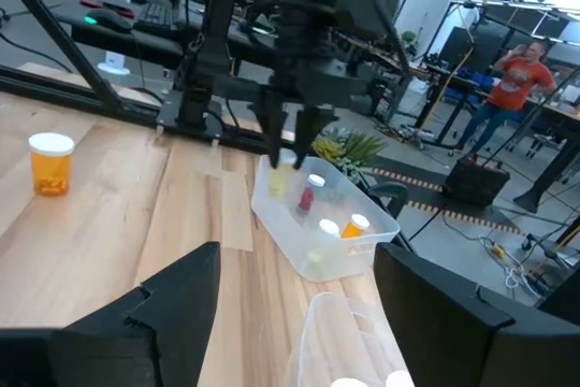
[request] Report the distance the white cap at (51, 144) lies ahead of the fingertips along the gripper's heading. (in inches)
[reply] The white cap at (51, 144) lies ahead of the gripper tips, along the gripper axis, by 11.6 inches.
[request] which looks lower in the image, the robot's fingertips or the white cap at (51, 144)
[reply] The robot's fingertips are lower in the image.
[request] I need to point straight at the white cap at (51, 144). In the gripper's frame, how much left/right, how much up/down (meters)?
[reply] The sideways and vertical offset from the gripper's axis to the white cap at (51, 144) is 0.263 meters left and 0.029 meters down.
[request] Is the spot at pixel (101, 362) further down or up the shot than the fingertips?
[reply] The spot at pixel (101, 362) is further down in the shot.
